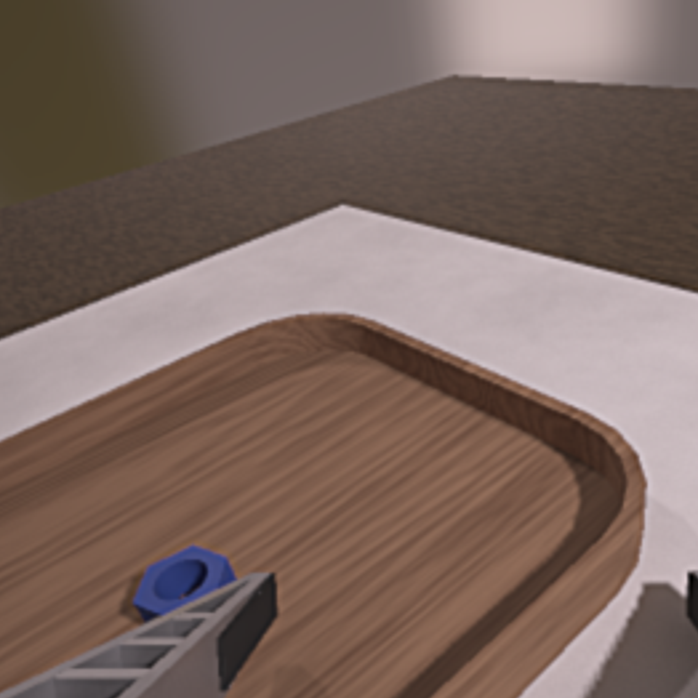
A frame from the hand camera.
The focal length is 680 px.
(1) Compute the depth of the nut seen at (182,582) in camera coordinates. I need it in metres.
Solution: About 0.17 m from the camera.
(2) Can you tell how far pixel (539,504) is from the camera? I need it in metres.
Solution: It's roughly 0.17 m from the lens.
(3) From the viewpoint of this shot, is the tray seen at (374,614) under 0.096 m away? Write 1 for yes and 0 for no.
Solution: 0
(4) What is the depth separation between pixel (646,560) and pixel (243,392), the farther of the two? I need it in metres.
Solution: The gap is 0.10 m.
